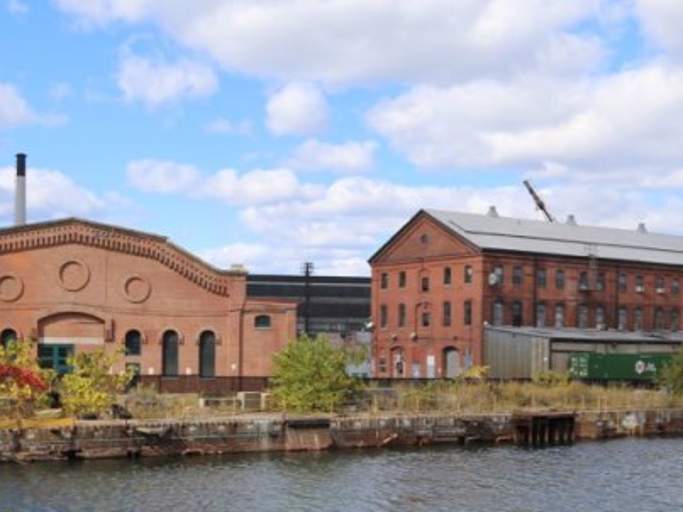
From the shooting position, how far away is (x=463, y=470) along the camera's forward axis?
32.9 m

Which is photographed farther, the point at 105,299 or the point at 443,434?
the point at 105,299

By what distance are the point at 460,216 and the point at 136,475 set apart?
45.1m

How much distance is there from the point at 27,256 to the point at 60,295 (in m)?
2.33

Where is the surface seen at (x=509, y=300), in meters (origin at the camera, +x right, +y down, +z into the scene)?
(10.69, 2.93, 67.75)

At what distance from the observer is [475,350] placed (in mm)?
65385

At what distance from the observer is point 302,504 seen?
2541 cm

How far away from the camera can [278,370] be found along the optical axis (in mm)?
43124

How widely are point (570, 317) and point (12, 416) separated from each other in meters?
44.7

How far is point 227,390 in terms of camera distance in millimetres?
49289

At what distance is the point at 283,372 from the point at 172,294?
1086 centimetres

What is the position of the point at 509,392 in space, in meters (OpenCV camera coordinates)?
(7.63, 6.22, 47.84)

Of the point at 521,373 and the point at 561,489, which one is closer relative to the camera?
the point at 561,489

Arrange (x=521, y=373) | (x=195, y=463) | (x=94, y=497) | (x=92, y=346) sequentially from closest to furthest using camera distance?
(x=94, y=497) → (x=195, y=463) → (x=92, y=346) → (x=521, y=373)

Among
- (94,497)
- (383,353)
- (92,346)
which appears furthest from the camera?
(383,353)

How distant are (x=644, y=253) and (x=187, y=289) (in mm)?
39036

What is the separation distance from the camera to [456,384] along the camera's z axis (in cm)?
4901

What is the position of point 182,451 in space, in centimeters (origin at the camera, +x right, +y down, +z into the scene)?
(-532, 654, 3494)

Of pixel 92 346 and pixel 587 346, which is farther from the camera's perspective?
pixel 587 346

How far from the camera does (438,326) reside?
6887 cm

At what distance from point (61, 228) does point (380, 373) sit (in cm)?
2874

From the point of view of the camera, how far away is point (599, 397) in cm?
4924

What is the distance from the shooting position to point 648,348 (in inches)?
2594
